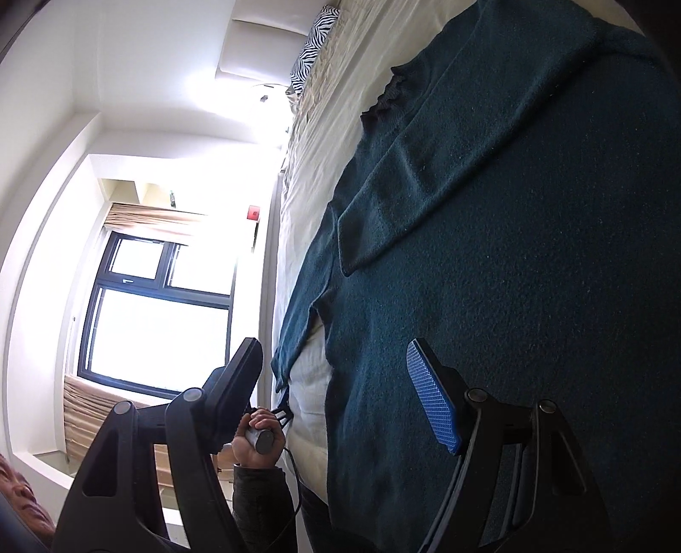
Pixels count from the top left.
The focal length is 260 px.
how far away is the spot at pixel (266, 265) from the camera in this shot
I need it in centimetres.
169.0

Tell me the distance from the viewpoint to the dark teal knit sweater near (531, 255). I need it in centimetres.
12.0

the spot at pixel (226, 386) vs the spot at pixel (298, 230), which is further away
spot at pixel (298, 230)

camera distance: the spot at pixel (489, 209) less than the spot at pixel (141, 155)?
Yes.

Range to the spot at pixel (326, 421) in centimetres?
34.3

